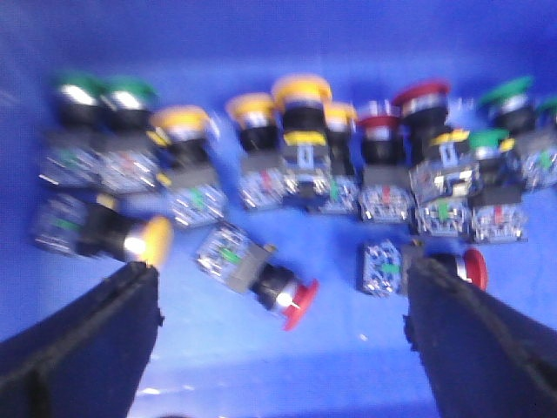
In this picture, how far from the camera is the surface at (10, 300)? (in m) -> Approx. 0.244 m
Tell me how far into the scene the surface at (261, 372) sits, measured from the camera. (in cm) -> Approx. 29.2 cm
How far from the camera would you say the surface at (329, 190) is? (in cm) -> Approx. 25.9 cm
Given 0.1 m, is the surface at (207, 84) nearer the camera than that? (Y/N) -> N
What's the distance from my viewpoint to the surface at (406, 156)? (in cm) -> Approx. 29.8 cm
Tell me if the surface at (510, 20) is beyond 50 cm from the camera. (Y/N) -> N
